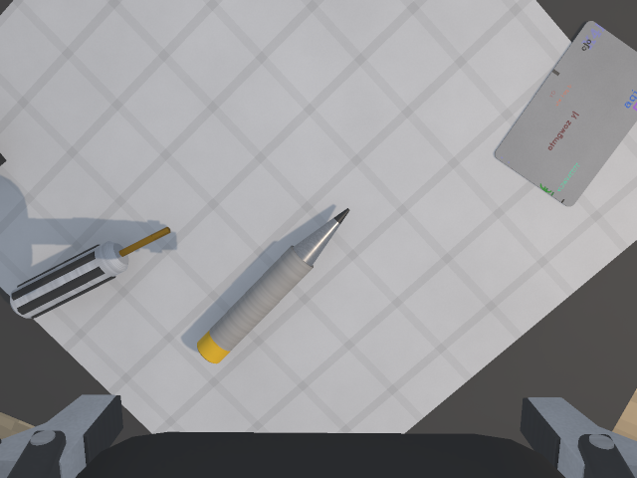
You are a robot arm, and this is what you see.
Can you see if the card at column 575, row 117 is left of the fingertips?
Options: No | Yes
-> No
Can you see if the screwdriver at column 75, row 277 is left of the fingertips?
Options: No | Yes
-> Yes
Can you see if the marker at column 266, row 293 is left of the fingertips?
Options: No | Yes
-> Yes
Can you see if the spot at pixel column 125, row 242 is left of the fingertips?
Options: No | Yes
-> Yes
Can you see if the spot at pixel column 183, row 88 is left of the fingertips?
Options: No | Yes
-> Yes
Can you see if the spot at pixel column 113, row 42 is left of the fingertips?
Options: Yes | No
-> Yes
